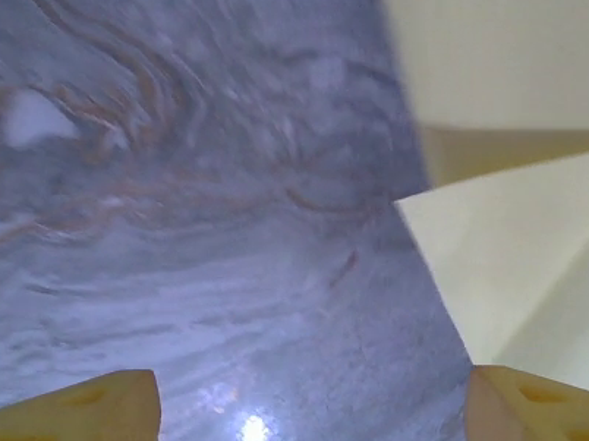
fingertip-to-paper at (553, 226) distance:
145 mm
